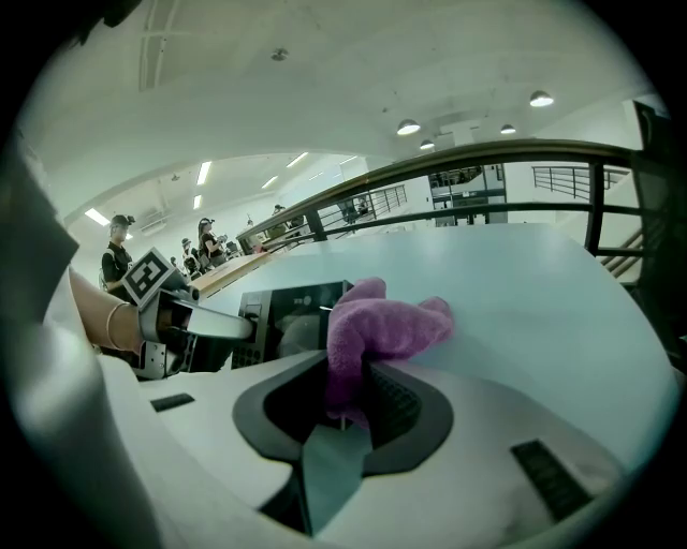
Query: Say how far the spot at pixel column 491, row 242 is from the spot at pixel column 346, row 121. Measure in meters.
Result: ~4.24 m
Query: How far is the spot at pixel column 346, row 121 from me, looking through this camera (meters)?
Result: Looks like 2.94 m.
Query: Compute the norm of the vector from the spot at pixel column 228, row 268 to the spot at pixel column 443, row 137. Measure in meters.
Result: 6.87 m
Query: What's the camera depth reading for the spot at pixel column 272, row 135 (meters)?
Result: I'd estimate 2.07 m.
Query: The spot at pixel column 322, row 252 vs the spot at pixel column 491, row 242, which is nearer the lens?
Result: The closer one is the spot at pixel column 491, row 242.
